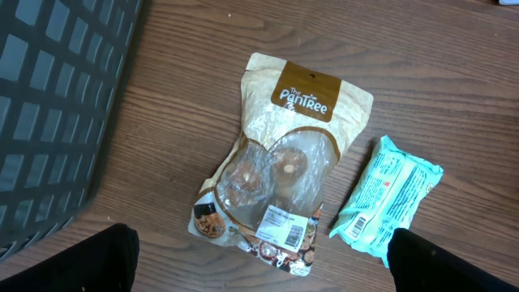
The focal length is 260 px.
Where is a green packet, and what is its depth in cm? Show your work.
Position in the image: (401, 177)
Edges: (357, 250), (412, 155)
Apparent size = sqrt((412 - 357)^2 + (250 - 155)^2) = 110 px
Real size: about 12.1 cm
Depth = focal length * real size / apparent size = 260 * 12.1 / 110 = 28.6 cm
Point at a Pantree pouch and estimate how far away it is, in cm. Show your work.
Position in the image: (256, 212)
Edges: (246, 250), (315, 72)
Apparent size = sqrt((315 - 246)^2 + (250 - 72)^2) = 191 px
Real size: about 21.6 cm
Depth = focal length * real size / apparent size = 260 * 21.6 / 191 = 29.4 cm
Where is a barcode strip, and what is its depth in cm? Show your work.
Position in the image: (293, 240)
Edges: (290, 246), (298, 226)
Apparent size = sqrt((298 - 290)^2 + (246 - 226)^2) = 22 px
Real size: about 2.4 cm
Depth = focal length * real size / apparent size = 260 * 2.4 / 22 = 28.4 cm
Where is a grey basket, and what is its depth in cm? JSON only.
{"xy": [69, 39], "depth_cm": 19.2}
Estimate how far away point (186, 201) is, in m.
0.314
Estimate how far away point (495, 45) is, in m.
0.318
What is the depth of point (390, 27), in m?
0.321
